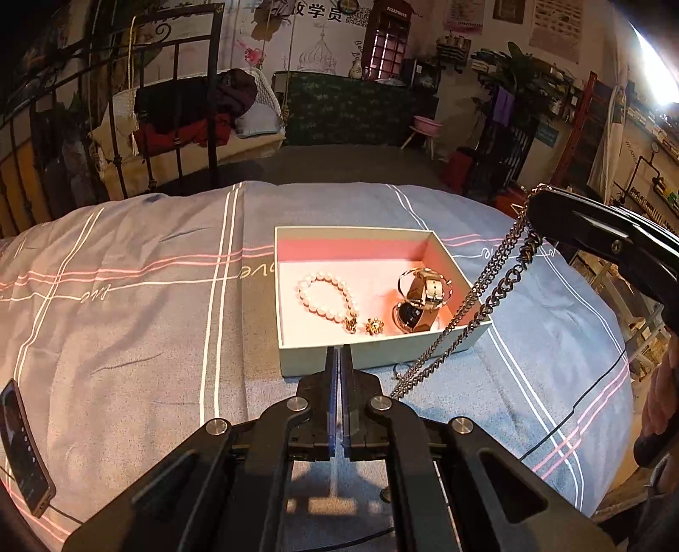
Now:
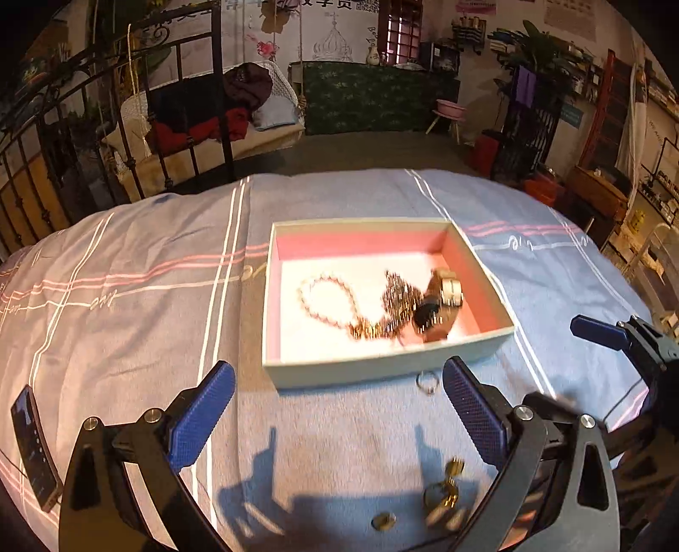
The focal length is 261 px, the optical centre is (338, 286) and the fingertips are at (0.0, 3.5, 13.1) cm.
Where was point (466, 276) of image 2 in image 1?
[445, 280]
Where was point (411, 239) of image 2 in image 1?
[397, 247]
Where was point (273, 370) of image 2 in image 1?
[285, 353]
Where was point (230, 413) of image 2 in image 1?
[239, 400]
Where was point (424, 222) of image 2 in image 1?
[408, 232]
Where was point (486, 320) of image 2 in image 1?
[463, 316]
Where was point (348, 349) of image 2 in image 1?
[346, 338]
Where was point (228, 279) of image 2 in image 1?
[226, 277]
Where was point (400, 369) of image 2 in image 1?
[389, 357]
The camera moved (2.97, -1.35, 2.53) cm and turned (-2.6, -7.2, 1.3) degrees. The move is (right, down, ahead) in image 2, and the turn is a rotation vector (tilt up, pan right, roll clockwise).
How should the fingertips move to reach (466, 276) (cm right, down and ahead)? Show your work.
Match in image 1: (445, 280)
Lens distortion: too large to triangulate
Depth by eye ≈ 25.1 cm
Right of the camera ≈ 13.4 cm
Down from the camera ≈ -1.0 cm
From the fingertips = (right, down, depth) - fingertips = (13.4, -1.0, 25.1) - (0.0, 3.5, 13.1) = (13.4, -4.5, 12.0) cm
Between the fingers? no
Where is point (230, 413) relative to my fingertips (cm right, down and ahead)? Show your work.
Match in image 1: (239, 400)
Lens distortion: too large to triangulate
Depth by eye ≈ 17.5 cm
Right of the camera ≈ -8.6 cm
Down from the camera ≈ 10.0 cm
From the fingertips = (right, down, depth) - fingertips = (-8.6, 10.0, 17.5) - (0.0, 3.5, 13.1) = (-8.6, 6.5, 4.4) cm
Between the fingers? no
